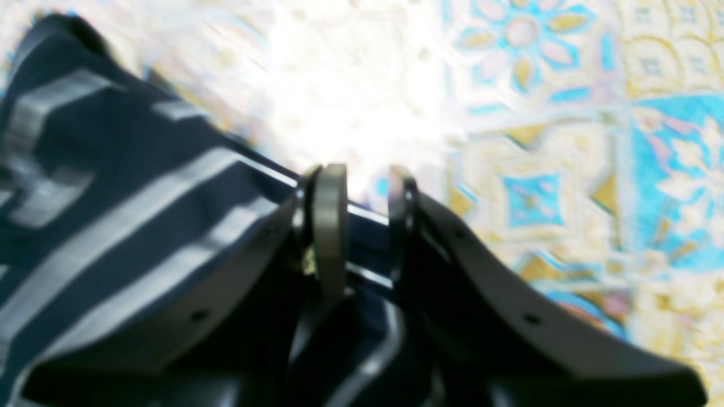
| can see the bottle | no |
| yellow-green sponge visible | no |
| depth of point (x=203, y=27) | 17 cm |
| depth reading for point (x=529, y=276) | 15 cm |
| depth at the tablecloth at (x=567, y=169) | 15 cm |
